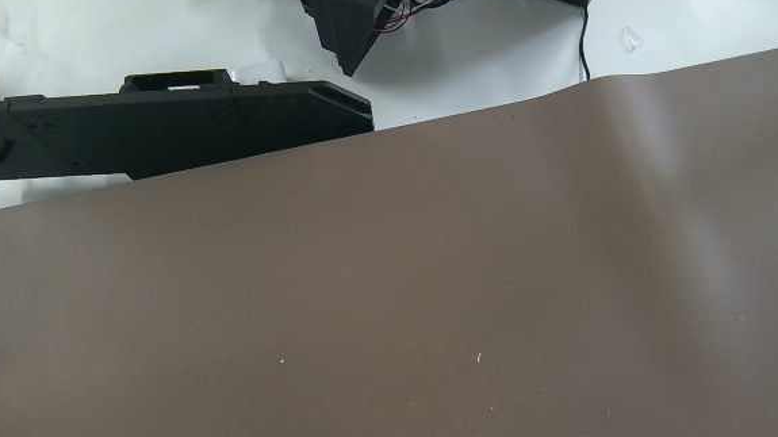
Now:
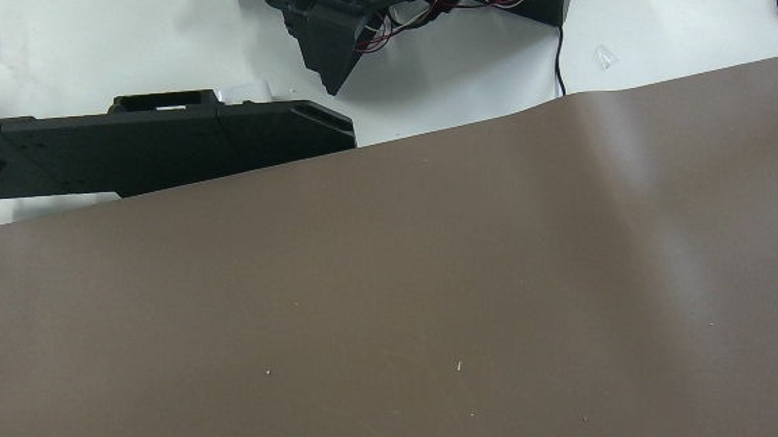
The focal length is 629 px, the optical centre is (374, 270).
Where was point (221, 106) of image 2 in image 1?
[235, 86]
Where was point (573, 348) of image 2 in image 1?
[596, 341]
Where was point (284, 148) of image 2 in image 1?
[300, 130]
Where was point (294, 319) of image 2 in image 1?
[309, 308]
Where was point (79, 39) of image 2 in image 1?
[89, 16]
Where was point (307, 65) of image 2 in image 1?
[323, 45]
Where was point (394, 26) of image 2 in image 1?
[413, 5]
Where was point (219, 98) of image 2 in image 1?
[233, 78]
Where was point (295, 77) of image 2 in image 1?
[311, 57]
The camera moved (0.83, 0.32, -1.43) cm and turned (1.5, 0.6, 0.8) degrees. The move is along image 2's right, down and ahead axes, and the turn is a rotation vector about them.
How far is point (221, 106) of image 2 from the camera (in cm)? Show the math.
In image 1: (235, 86)
Lens distortion: small
With the camera's turn undone = (235, 86) rotated by (-1.5, -0.6, -0.8) degrees = (227, 105)
Parallax in x = 227 - 221 = 6 px, too small to triangulate
Estimated depth ≈ 51.5 cm
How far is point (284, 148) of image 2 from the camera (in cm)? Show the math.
In image 1: (300, 130)
Lens distortion: small
With the camera's turn undone = (300, 130) rotated by (-1.5, -0.6, -0.8) degrees = (292, 148)
Parallax in x = 292 - 284 = 8 px, too small to triangulate
Estimated depth ≈ 55.8 cm
